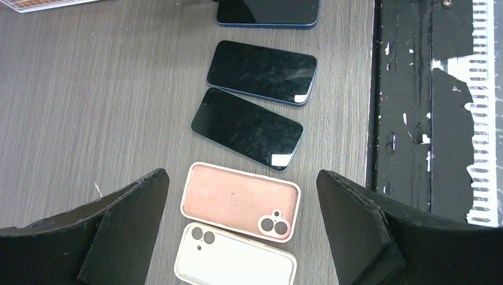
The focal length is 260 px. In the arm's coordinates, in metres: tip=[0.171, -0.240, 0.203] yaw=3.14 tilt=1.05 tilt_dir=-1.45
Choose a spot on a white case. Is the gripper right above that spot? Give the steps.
White case: pixel (234, 261)
Going straight down, the gripper lands at: (277, 181)
Offset right in the picture ≈ -0.058 m
Offset up in the picture ≈ -0.101 m
Picture right, in the arm's axes = (cos(yaw), sin(yaw)) = (cos(3.14), sin(3.14)) = (-1.000, 0.002)
Picture up, in the arm's axes = (-sin(yaw), cos(yaw)) = (-0.002, -1.000)
Move = offset right · picture right + offset up · picture up = -0.058 · (-1.000, 0.002) + (-0.101) · (-0.002, -1.000) = (0.058, 0.101) m
Goal = tip + move = (0.171, -0.240) + (0.058, 0.101) = (0.229, -0.139) m
Length of the move = √(0.058² + 0.101²) = 0.116 m
Lined up (within 0.02 m)? 0.116 ≥ 0.02, so no
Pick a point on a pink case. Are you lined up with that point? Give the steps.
Pink case: pixel (240, 200)
Going straight down, the gripper lands at: (277, 181)
Offset right in the picture ≈ -0.050 m
Offset up in the picture ≈ -0.025 m
Picture right, in the arm's axes = (cos(yaw), sin(yaw)) = (cos(3.14), sin(3.14)) = (-1.000, 0.002)
Picture up, in the arm's axes = (-sin(yaw), cos(yaw)) = (-0.002, -1.000)
Move = offset right · picture right + offset up · picture up = -0.050 · (-1.000, 0.002) + (-0.025) · (-0.002, -1.000) = (0.050, 0.025) m
Goal = tip + move = (0.171, -0.240) + (0.050, 0.025) = (0.221, -0.215) m
Length of the move = √(0.050² + 0.025²) = 0.056 m
Lined up (within 0.02 m)? 0.056 ≥ 0.02, so no
